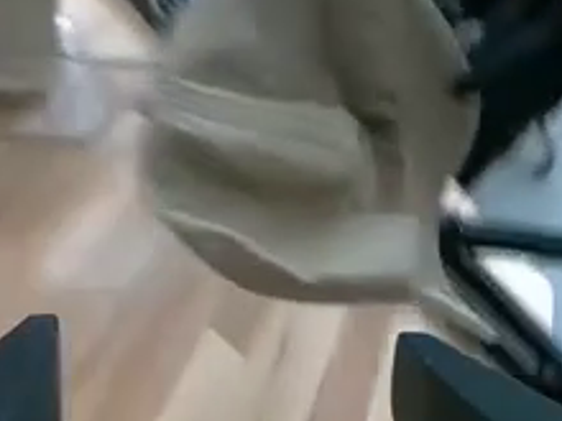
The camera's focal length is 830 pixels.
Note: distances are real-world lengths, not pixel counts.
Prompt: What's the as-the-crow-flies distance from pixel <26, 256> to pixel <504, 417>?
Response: approx. 393 mm

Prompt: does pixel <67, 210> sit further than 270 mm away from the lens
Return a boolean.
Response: true

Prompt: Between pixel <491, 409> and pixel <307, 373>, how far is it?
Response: approx. 475 mm

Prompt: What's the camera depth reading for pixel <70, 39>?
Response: approx. 565 mm

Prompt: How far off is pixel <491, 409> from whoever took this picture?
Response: approx. 89 mm

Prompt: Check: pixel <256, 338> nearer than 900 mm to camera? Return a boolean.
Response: true

